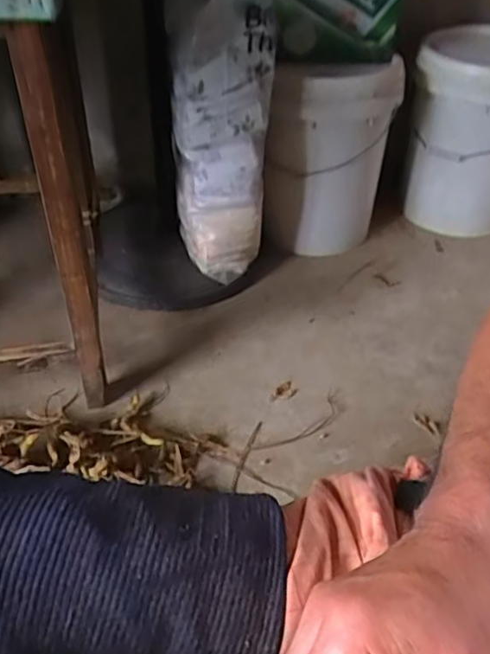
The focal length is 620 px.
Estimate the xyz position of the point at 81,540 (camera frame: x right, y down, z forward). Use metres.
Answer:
(-0.090, 0.117, 0.335)

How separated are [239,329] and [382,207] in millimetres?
482

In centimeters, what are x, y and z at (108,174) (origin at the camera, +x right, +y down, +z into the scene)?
(-35.1, -39.1, 157.4)

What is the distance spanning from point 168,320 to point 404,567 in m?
0.951

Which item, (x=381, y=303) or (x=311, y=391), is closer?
(x=311, y=391)

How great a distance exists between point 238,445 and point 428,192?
782mm

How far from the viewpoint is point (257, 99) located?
3.530 ft

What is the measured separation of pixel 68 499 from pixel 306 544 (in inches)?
5.68

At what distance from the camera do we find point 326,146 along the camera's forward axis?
118.5 cm

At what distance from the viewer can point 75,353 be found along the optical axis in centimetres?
94.2

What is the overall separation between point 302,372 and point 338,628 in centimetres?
82.8

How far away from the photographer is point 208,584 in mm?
347

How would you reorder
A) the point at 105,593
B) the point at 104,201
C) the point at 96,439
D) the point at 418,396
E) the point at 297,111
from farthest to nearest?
the point at 104,201, the point at 297,111, the point at 418,396, the point at 96,439, the point at 105,593

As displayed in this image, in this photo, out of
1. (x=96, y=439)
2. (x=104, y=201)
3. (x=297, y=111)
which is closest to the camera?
(x=96, y=439)

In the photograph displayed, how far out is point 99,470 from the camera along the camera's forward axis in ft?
2.742

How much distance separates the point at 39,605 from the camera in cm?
32.3

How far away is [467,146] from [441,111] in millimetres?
94

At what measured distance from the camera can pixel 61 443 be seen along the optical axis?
0.899m

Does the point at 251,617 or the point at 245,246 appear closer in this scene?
the point at 251,617

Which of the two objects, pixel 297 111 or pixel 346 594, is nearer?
pixel 346 594

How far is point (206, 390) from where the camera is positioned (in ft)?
3.478

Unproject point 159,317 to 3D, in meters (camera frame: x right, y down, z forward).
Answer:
(-0.168, -0.018, 1.204)

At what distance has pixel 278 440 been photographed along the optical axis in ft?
3.175
